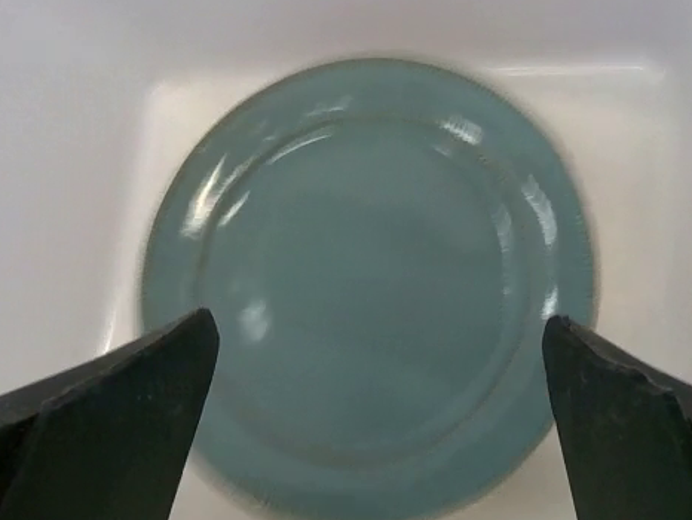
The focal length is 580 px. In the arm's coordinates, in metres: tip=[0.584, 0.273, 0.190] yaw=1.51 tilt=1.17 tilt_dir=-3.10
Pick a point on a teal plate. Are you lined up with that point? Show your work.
Teal plate: at (374, 225)
Going straight down, the gripper lands at: (449, 367)
Offset right in the image ≈ -0.034 m
Offset up in the image ≈ 0.066 m
Image right, in the arm's axes = (cos(yaw), sin(yaw)) = (cos(1.51), sin(1.51)) = (0.061, 0.998)
Image up, in the arm's axes = (-sin(yaw), cos(yaw)) = (-0.998, 0.061)
Move = offset right · image right + offset up · image up = -0.034 · (0.061, 0.998) + 0.066 · (-0.998, 0.061) = (-0.068, -0.030) m
New position = tip + move = (0.584, 0.273) + (-0.068, -0.030) = (0.516, 0.243) m
Length of the move = √((-0.068)² + (-0.030)²) = 0.074 m
Lined up (within 0.02 m)? 0.074 ≥ 0.02, so no
